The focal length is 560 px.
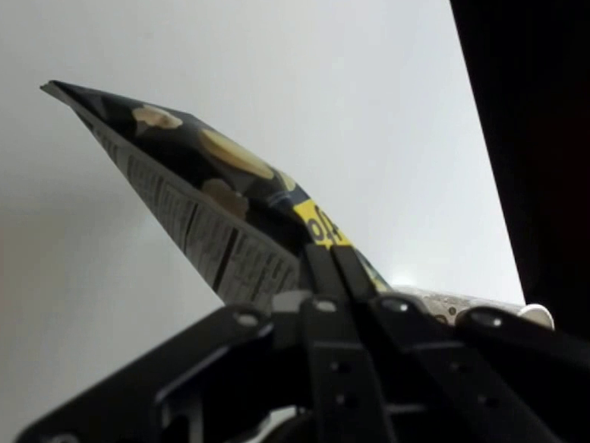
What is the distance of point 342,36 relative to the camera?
395 mm

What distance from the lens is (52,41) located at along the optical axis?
265 millimetres

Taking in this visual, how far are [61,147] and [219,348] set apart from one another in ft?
0.687

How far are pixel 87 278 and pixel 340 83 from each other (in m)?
0.221

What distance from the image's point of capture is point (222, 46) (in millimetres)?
333

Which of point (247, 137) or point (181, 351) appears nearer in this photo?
point (181, 351)

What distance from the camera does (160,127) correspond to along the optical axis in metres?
0.189

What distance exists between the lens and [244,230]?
17.9 cm

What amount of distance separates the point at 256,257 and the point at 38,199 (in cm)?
15.2

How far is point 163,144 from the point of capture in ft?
0.610

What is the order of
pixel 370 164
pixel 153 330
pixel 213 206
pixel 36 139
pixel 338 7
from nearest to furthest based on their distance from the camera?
pixel 213 206 < pixel 36 139 < pixel 153 330 < pixel 338 7 < pixel 370 164

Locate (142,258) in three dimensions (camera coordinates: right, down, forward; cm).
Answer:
(-9.0, 2.2, 32.2)

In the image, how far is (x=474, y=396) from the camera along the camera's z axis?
0.306ft

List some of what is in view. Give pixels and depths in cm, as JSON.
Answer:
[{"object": "packet", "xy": [200, 176], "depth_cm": 18.2}]

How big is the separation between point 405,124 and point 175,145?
0.300 meters

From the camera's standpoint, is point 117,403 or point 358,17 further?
point 358,17

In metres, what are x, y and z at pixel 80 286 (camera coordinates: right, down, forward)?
(-0.119, 0.036, 0.298)

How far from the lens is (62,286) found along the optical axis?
291 mm
